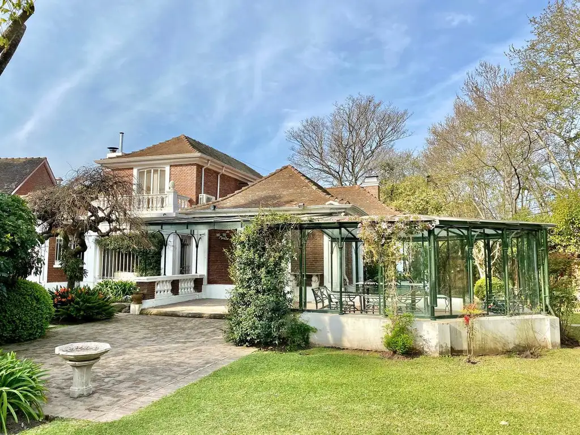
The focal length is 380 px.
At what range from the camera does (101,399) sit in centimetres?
561

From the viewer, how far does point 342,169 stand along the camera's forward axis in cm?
3288

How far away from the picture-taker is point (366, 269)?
1888cm

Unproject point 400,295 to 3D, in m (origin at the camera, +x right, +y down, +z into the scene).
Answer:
(2.53, 1.78, 8.68)

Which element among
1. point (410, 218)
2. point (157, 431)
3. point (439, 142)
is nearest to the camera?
point (157, 431)

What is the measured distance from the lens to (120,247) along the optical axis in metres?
16.8

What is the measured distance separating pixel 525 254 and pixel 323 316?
574 centimetres

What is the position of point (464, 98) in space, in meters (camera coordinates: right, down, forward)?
(8.30, -5.63, 18.02)

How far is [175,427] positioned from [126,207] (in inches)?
390

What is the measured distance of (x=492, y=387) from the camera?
612 centimetres

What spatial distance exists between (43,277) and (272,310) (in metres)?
14.9

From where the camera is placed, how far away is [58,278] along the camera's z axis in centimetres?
1870

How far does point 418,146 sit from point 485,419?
28.7 m

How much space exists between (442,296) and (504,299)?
141 cm

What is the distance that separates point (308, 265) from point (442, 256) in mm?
5693

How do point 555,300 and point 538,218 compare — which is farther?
point 538,218

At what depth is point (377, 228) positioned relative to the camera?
338 inches

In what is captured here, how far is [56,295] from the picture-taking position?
41.4 feet

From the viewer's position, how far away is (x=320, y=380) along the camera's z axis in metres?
6.36

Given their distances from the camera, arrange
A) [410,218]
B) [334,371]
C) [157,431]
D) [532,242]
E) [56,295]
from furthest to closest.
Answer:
[56,295] → [532,242] → [410,218] → [334,371] → [157,431]

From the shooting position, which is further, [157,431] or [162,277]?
[162,277]

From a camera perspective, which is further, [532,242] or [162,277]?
[162,277]

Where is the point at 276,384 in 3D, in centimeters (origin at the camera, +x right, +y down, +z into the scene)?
(-22, 273, 618)
